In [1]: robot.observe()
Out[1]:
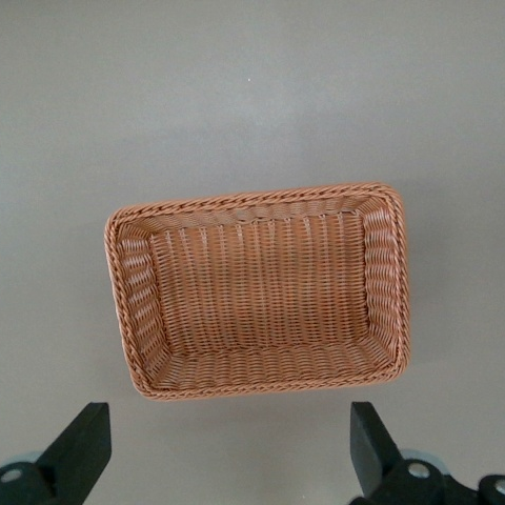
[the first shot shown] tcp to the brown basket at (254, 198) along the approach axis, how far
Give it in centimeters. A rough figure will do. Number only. 30
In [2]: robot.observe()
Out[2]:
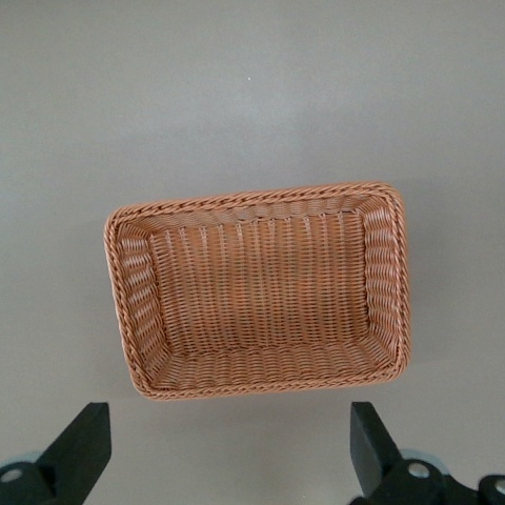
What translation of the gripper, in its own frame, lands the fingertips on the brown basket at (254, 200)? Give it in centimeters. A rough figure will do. right 1, up 10, forward 30
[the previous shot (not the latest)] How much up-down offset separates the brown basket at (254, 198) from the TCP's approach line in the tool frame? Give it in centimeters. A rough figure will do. up 10
